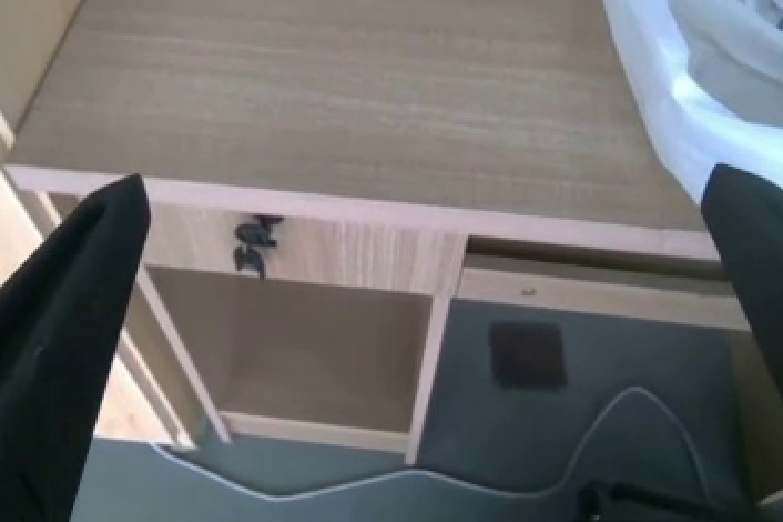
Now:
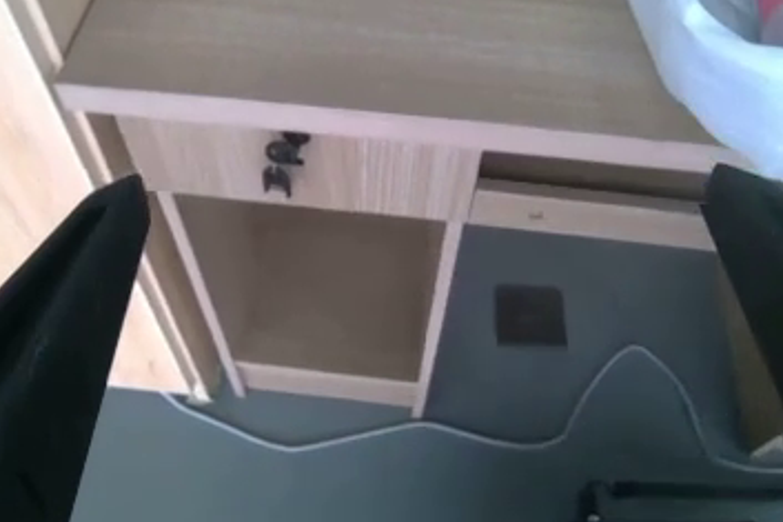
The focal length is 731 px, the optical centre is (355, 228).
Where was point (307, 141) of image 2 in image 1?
[280, 221]
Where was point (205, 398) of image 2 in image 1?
[190, 446]
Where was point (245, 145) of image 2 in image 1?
[214, 225]
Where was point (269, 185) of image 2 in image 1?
[241, 264]
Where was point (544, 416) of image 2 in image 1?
[541, 463]
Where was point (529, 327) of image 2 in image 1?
[526, 365]
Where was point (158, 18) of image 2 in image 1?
[120, 88]
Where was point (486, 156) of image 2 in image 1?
[474, 239]
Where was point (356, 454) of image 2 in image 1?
[345, 505]
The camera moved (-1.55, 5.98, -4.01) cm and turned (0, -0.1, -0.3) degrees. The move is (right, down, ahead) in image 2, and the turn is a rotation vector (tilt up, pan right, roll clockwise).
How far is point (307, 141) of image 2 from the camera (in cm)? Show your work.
In image 1: (280, 221)
Lens distortion: small
Corrected for the turn = (280, 221) rotated by (0, 0.1, 0.3) degrees = (281, 221)
Parallax in y = 221 - 141 = 80 px
Pixels from centre = 221 - 228 = -7 px
Depth = (focal length × move down - pixels from centre × move ahead) / parallax = (731 × 5.98 - (-7) × (-4.01)) / 80 = (4371.38 - 28.07) / 80 = 4343.31 / 80 = 54.3 cm
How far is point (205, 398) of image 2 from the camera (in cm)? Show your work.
In image 1: (190, 446)
Lens distortion: small
Corrected for the turn = (190, 446) rotated by (0, 0.1, 0.3) degrees = (190, 445)
Parallax in y = 445 - 398 = 47 px
Pixels from centre = 445 - 228 = 217 px
Depth = (focal length × move down - pixels from centre × move ahead) / parallax = (731 × 5.98 - 217 × (-4.01)) / 47 = (4371.38 - (-870.17)) / 47 = 5241.55 / 47 = 111.5 cm
